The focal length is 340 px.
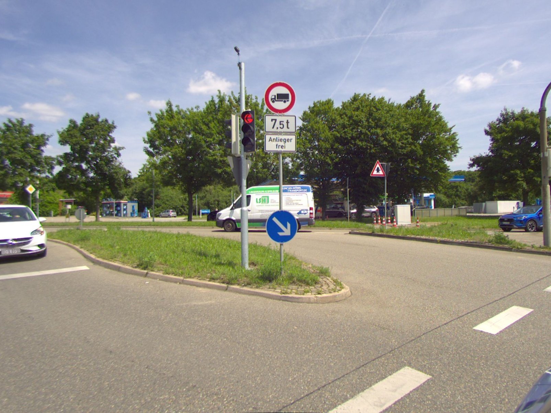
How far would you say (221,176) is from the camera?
98.1 ft

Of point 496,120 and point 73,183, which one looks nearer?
point 73,183

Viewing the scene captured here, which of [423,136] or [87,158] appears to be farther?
[87,158]

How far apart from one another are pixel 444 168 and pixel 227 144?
92.1ft

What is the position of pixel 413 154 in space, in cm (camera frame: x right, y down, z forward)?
(1333, -482, 3283)

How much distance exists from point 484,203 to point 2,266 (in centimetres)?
7630

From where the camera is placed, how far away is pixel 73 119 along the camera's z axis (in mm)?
37735

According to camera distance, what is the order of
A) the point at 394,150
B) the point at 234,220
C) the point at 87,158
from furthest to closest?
the point at 87,158 → the point at 394,150 → the point at 234,220

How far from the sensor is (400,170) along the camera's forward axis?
105 ft

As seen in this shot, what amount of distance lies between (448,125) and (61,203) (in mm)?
71686

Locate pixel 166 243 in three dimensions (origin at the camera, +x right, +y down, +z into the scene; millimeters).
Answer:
(-3305, 1073, 10480)

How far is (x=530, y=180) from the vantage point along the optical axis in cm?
3806

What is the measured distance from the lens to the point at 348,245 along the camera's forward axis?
12164mm

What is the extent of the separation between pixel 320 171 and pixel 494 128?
2185cm

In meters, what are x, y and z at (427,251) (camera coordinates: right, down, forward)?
(4.72, 1.34, 10.51)

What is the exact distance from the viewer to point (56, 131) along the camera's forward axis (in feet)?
115

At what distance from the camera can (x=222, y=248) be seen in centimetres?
972

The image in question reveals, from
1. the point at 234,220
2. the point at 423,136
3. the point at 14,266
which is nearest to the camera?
the point at 14,266

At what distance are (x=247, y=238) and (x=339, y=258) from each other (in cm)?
319

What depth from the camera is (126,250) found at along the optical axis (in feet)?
28.2

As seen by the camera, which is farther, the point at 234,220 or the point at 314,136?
the point at 314,136

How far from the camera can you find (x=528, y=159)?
3573 cm

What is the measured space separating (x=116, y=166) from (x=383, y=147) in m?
27.9
